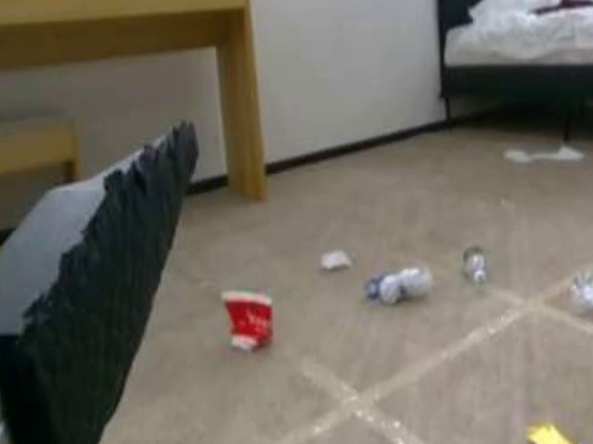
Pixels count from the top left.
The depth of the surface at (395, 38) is 358 centimetres.
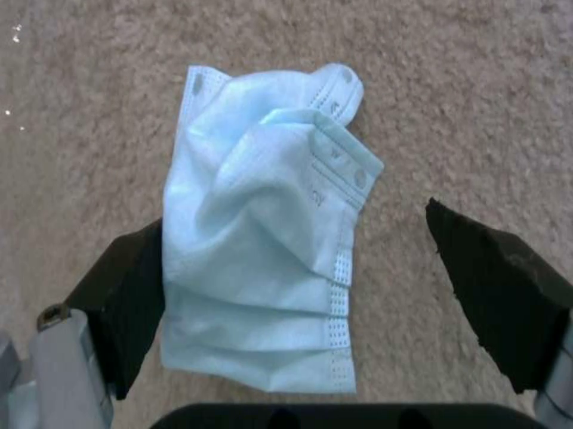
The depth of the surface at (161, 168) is 14 centimetres.
